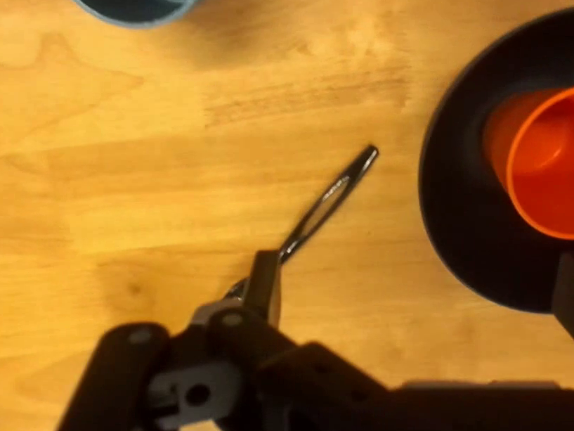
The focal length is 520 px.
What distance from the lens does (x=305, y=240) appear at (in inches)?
14.20

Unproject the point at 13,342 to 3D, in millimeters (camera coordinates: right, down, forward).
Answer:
(-209, 98, 411)

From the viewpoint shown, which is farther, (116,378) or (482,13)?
(482,13)

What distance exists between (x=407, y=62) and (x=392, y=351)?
0.700 ft

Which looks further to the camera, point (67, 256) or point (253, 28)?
point (67, 256)

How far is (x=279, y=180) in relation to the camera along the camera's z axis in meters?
0.352

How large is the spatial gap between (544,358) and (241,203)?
0.260 meters

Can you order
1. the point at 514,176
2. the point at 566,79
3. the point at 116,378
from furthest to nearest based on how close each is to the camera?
1. the point at 514,176
2. the point at 566,79
3. the point at 116,378

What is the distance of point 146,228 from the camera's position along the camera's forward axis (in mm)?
371

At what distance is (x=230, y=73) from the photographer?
1.082ft

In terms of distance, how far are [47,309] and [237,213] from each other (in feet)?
0.541

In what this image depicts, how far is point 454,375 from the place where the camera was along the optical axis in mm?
397

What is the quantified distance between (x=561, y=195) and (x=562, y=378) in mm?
178

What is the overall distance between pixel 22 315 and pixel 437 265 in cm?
31.1

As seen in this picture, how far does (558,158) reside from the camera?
32.1 cm

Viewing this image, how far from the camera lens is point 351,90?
32.8cm

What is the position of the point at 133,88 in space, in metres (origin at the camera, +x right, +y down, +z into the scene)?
(-0.098, -0.081, 0.338)

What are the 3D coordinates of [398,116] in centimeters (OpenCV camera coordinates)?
(7.2, -6.5, 33.2)

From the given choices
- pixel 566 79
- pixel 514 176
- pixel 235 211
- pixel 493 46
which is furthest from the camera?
pixel 235 211

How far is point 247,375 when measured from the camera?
0.335ft

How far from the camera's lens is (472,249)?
1.032 ft

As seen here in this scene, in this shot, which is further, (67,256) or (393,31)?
(67,256)

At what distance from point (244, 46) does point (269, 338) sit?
9.94 inches
